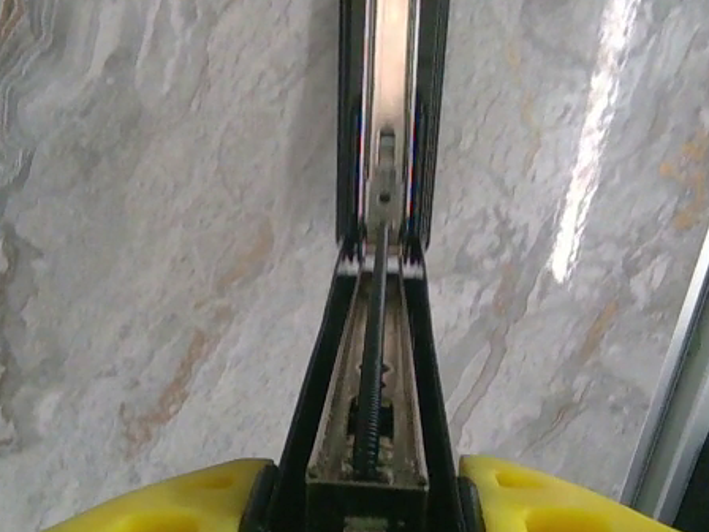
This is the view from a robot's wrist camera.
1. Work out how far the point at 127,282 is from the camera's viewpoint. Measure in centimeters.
About 24.2 centimetres from the camera.
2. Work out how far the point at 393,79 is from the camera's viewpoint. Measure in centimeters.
About 17.0 centimetres from the camera.
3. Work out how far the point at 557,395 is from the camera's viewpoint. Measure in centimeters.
About 26.0 centimetres from the camera.
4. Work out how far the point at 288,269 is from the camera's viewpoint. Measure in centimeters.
About 24.0 centimetres from the camera.
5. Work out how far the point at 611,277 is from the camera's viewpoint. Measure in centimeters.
About 24.1 centimetres from the camera.
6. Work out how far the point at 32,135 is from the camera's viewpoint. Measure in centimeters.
About 22.2 centimetres from the camera.
